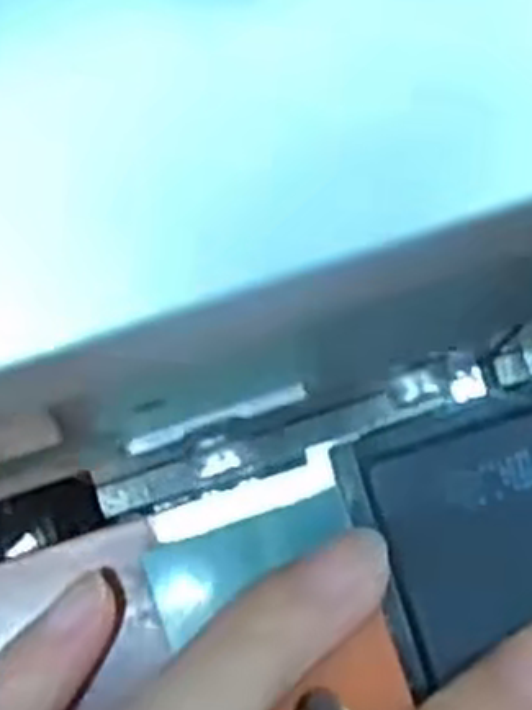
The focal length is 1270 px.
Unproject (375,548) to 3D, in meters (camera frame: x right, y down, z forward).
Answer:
(0.015, 0.026, 0.171)

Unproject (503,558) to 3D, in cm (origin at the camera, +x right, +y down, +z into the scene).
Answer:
(3.4, 3.0, 18.1)

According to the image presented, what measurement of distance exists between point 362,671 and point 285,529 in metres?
0.02

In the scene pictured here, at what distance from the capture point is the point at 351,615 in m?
0.17

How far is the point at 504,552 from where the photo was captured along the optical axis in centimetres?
18.1

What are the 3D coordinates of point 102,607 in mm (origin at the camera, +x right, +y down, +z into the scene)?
(-23, 36, 179)

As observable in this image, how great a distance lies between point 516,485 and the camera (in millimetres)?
183

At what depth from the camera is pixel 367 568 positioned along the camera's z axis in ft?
0.55

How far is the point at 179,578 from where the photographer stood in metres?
0.18

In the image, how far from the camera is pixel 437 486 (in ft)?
0.60

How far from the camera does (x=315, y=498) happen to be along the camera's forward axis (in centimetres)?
18.0

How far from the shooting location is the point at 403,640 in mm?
176

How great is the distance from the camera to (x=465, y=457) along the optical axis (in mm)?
184
